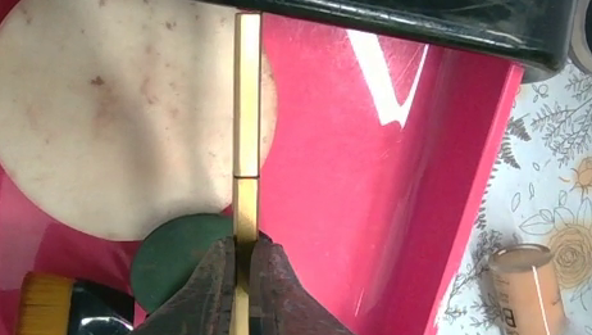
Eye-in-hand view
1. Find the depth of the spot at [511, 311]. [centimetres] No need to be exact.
34 centimetres
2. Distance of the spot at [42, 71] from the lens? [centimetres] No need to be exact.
16 centimetres
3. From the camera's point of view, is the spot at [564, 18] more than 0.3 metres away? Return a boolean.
False
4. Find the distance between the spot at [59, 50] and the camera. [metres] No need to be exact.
0.15 metres
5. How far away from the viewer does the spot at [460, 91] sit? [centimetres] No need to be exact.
19 centimetres
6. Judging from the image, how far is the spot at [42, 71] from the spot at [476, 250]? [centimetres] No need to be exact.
29 centimetres
